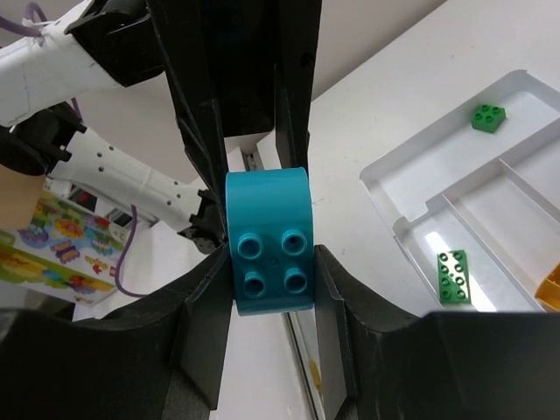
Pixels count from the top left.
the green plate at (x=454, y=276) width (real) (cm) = 3
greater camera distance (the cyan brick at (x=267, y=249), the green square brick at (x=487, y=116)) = green square brick
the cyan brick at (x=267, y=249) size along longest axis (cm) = 6
